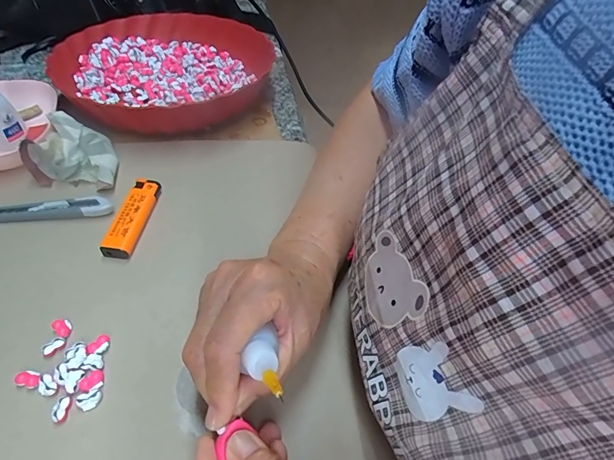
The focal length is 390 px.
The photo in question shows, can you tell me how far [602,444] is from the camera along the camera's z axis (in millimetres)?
131

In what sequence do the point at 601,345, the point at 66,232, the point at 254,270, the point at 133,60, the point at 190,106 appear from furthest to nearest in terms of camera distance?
the point at 133,60 > the point at 190,106 > the point at 66,232 > the point at 254,270 > the point at 601,345

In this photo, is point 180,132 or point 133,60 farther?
point 133,60

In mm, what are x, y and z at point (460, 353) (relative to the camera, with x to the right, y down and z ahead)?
(61, 50, 162)

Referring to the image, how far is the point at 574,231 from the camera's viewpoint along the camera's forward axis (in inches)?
5.29

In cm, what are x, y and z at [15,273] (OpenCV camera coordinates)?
(-23.3, 3.5, 29.3)

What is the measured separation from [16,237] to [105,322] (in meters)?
0.12

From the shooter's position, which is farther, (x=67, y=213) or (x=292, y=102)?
(x=292, y=102)

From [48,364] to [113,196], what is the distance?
150 millimetres

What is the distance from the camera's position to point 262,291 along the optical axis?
203mm

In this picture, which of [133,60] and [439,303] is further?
[133,60]

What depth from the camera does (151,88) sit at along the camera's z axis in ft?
1.52

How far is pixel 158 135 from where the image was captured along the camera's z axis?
1.292ft

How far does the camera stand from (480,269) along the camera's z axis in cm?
15.7

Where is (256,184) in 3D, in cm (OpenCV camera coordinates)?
(-5.0, -4.4, 37.4)

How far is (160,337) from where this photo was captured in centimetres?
26.7

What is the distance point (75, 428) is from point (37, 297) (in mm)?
114

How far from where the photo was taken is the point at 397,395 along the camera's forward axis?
193 mm

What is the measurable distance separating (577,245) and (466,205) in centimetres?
4.2

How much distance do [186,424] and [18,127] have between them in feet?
1.12

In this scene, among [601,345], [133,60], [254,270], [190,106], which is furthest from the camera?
[133,60]

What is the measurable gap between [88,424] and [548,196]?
10.38 inches

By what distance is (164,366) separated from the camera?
254 mm
